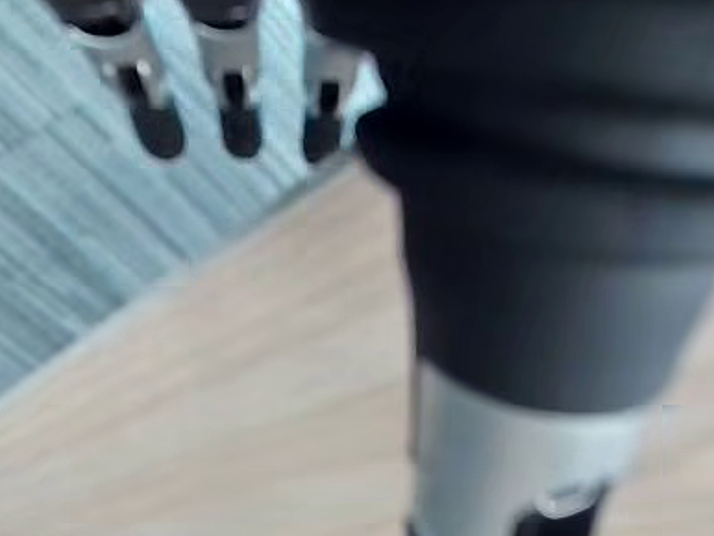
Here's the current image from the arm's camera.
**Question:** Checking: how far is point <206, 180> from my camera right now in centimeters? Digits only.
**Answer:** 93.5

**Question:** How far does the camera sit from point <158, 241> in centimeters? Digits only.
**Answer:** 81.1

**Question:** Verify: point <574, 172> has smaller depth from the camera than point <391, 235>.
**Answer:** Yes.

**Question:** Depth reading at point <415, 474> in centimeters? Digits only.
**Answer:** 7.7

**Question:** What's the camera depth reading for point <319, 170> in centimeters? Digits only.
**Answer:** 15.0

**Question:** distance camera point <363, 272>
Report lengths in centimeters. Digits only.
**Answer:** 15.6

